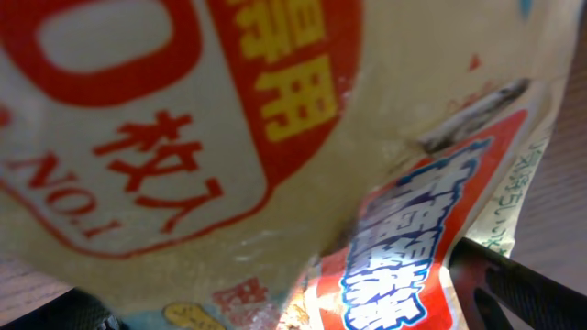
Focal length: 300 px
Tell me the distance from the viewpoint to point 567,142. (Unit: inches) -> About 5 in.
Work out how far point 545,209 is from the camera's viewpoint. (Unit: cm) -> About 14 cm.
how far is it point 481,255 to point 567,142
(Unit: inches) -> About 4 in.
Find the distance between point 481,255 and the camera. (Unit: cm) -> About 8 cm.
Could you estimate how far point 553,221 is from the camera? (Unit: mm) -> About 146 mm.
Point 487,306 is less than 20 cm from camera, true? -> Yes.
